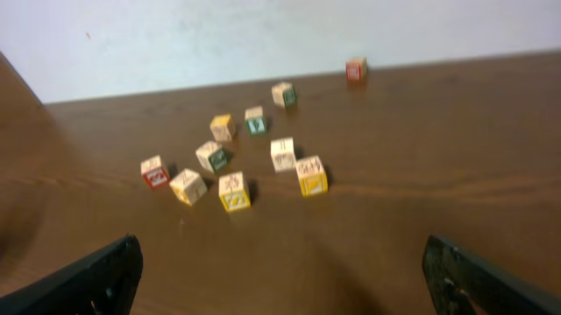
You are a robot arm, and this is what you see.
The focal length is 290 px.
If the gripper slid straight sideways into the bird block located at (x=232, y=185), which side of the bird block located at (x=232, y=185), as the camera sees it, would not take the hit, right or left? left
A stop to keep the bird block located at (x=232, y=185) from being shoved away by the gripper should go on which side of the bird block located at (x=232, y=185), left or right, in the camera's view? left
